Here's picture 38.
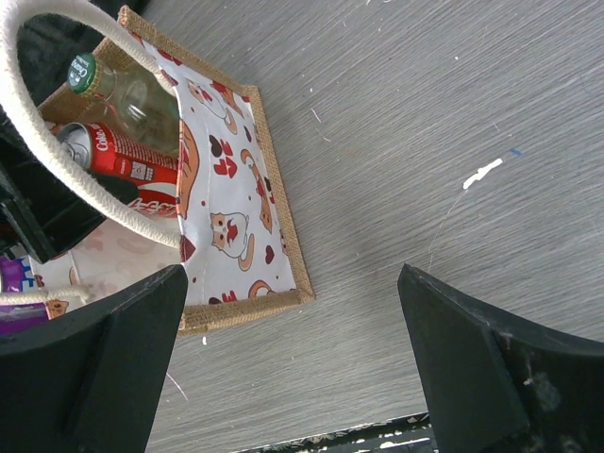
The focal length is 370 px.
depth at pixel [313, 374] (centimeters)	33
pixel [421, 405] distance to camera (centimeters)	28
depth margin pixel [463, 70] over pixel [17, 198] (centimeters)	7
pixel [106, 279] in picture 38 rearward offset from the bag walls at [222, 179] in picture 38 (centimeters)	7
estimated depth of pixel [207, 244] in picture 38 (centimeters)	23
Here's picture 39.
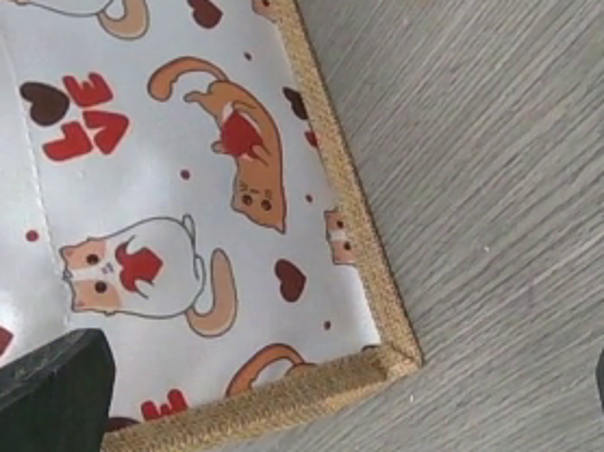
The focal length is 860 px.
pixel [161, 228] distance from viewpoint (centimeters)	28
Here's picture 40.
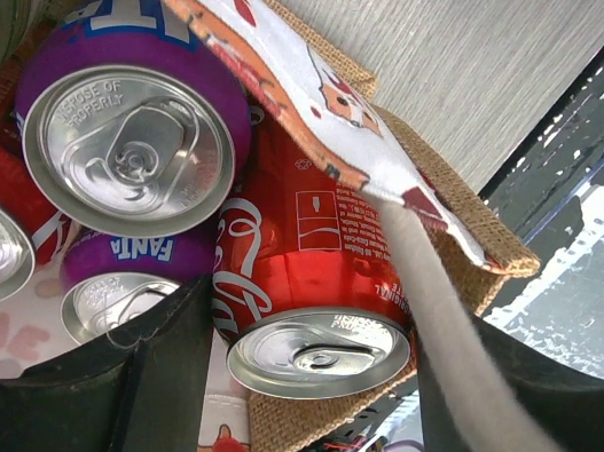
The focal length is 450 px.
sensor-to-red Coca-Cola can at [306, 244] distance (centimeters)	12
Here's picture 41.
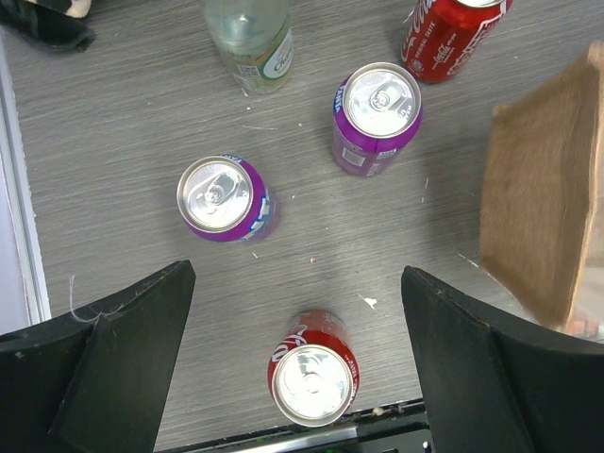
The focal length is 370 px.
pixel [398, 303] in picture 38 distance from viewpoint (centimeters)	29
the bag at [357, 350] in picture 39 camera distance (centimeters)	31
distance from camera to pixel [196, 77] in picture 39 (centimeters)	31
